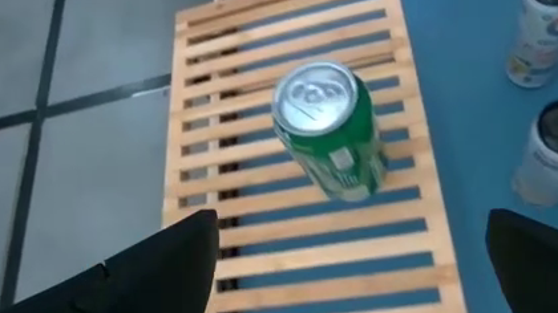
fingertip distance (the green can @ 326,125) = 155 mm
